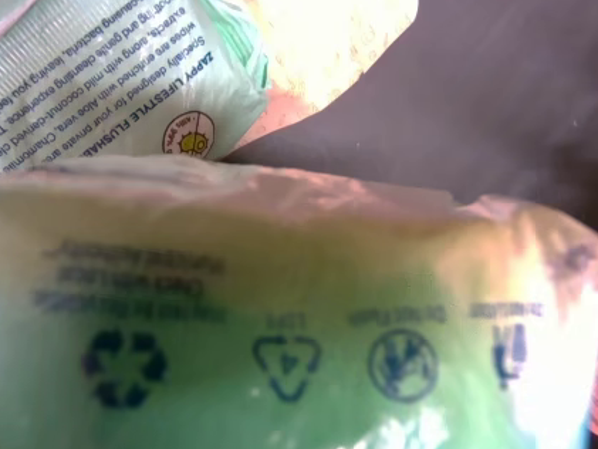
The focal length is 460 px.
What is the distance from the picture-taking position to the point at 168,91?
0.088 m

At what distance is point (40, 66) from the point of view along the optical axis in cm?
7.8

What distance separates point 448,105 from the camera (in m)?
0.151

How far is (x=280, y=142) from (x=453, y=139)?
0.057 meters

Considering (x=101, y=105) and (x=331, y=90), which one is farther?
(x=331, y=90)

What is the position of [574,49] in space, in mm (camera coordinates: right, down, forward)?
(88, -56, 156)

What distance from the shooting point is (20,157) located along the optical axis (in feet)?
0.261

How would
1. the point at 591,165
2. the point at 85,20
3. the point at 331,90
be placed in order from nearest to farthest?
the point at 85,20 < the point at 331,90 < the point at 591,165

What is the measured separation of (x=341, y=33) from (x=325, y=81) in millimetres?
13

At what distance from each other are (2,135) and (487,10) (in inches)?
5.54

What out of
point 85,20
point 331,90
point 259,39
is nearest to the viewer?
point 85,20

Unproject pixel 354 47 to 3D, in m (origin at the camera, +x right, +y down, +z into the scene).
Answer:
(0.015, -0.050, 0.132)

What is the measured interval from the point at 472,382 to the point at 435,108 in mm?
114

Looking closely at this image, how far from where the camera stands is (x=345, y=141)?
145 millimetres

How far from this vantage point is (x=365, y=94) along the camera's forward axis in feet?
0.473

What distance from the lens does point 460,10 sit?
14.7 centimetres

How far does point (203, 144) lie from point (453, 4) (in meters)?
0.098

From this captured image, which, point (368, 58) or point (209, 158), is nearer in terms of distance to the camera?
point (209, 158)

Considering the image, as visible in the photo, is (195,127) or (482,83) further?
(482,83)

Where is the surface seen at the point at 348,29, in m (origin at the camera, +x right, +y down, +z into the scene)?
(0.013, -0.053, 0.127)

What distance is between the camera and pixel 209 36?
0.090 metres

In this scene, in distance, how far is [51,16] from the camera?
7.7 cm

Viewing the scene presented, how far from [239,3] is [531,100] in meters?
0.106
